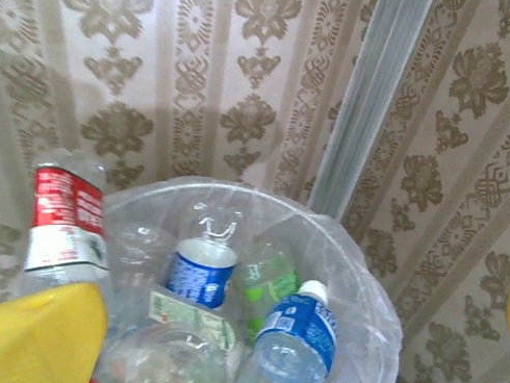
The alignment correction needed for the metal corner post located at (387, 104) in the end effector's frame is 10.7 centimeters to the right and 9.3 centimeters down.
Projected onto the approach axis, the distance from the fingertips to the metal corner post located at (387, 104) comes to 40.0 centimeters.
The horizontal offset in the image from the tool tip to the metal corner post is 10.7 centimeters to the right.
